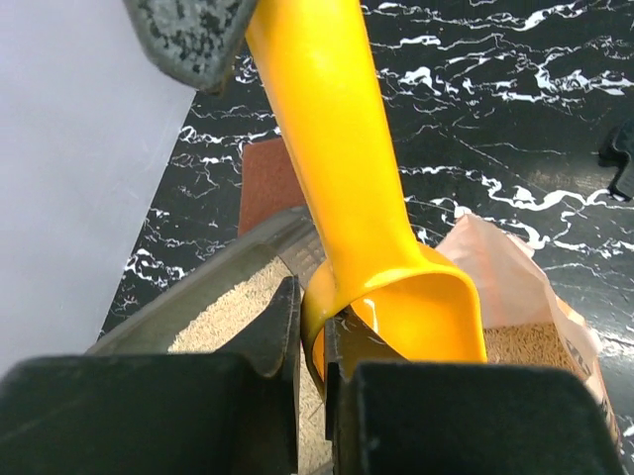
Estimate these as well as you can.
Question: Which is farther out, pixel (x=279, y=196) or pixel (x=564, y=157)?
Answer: Farther: pixel (x=279, y=196)

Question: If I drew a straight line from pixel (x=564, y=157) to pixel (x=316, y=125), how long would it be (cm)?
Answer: About 40.1 cm.

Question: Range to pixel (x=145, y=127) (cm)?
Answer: Roughly 56.1 cm from the viewpoint.

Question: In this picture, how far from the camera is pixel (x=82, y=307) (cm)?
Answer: Roughly 53.6 cm from the viewpoint.

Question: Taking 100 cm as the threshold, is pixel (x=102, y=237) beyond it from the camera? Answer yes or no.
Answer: no

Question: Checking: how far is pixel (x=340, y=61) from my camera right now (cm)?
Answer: About 8.3 cm from the camera.

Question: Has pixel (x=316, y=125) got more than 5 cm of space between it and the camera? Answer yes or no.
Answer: yes

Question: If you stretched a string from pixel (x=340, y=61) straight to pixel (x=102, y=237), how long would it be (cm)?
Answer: My estimate is 55.2 cm.

